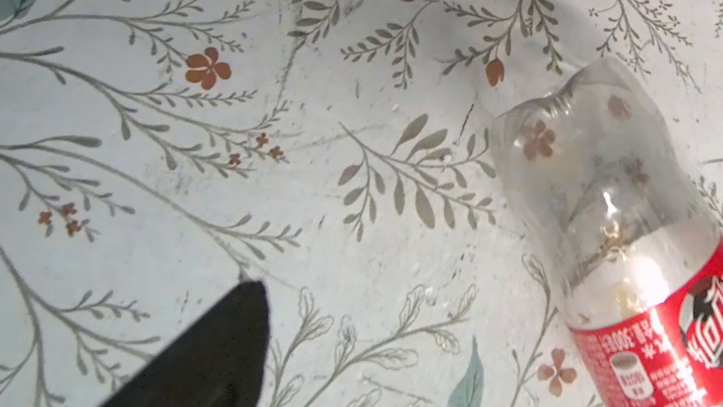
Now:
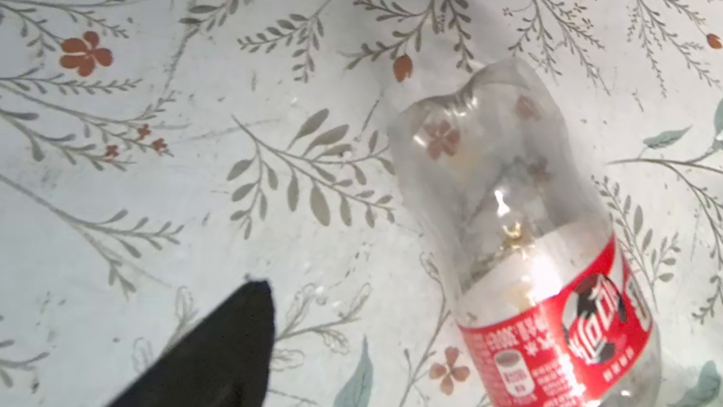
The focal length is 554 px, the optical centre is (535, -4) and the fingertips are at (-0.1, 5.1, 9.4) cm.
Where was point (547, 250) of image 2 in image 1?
[648, 252]
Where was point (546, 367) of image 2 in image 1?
[665, 370]
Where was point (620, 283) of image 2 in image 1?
out of view
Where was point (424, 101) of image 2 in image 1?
[524, 104]
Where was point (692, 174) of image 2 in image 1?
out of view
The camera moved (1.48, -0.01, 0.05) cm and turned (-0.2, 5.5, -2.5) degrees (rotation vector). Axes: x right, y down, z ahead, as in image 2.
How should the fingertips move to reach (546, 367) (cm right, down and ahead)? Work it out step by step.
In image 1: (665, 370)
Lens distortion: small
With the camera's turn undone = (665, 370) rotated by (0.2, -5.5, 2.5) degrees = (594, 365)
Disparity in x = 594 − 546 = 48 px
Pixels from centre = 594 − 535 = 59 px
Depth = (focal length × move right − pixels from centre × move ahead) / disparity = (554 × 1.48 − 59 × 0.05) / 48 = (819.92 − 2.95) / 48 = 816.97 / 48 = 17.0 cm
Right of the camera ≈ 0.3 cm
Down from the camera ≈ 10.6 cm
From the fingertips = (right, down, depth) − fingertips = (0.3, 10.6, 17.0) − (-0.1, 5.1, 9.4) = (0.4, 5.5, 7.6) cm
Between the fingers? no
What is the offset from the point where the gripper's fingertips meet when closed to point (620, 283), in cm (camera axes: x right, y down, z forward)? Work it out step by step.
In image 1: out of view, so can't triangulate
Depth by eye ≈ 18.3 cm
Right of the camera ≈ 2.8 cm
Down from the camera ≈ 8.9 cm
From the fingertips = (right, down, depth) − fingertips = (2.8, 8.9, 18.3) − (-0.1, 5.1, 9.4) = (2.9, 3.8, 8.9) cm
Between the fingers? no
